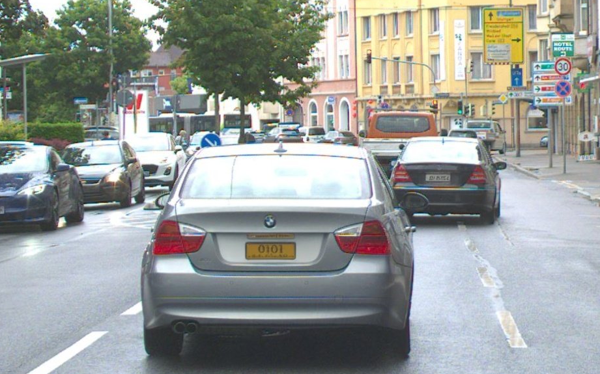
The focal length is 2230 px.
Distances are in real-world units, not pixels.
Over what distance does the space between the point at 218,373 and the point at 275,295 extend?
0.72 m

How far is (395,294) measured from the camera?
13460 millimetres

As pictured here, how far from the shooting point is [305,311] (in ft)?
43.9

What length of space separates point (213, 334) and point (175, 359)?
489mm

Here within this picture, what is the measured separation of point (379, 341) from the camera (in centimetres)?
1404

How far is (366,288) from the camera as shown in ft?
44.0

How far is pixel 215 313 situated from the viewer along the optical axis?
1345 cm

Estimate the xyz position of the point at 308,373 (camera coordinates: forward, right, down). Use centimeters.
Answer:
(1375, 5, 114)

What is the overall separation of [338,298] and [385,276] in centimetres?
32

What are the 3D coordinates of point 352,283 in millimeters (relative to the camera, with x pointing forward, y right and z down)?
(13412, 313, 578)

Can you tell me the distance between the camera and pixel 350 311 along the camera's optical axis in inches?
527

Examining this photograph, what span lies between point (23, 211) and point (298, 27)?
1114 cm

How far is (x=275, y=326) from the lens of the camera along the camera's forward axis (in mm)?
13406

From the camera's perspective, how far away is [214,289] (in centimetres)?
1340

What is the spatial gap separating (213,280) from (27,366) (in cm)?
163

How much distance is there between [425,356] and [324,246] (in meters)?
1.25

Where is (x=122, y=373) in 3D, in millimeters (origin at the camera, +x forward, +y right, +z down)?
(13928, -1100, 1152)

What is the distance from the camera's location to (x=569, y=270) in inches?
928
